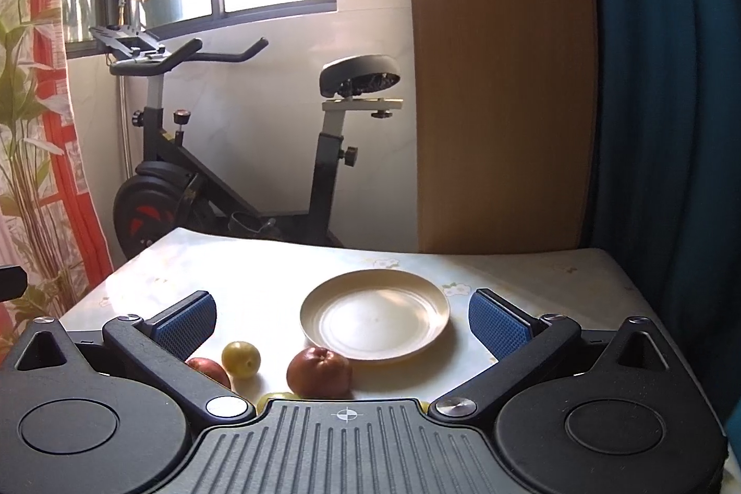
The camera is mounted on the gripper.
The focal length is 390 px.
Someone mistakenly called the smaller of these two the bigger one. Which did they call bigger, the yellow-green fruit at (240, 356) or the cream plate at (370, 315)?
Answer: The yellow-green fruit
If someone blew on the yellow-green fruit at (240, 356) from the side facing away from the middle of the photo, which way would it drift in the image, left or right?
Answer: Right
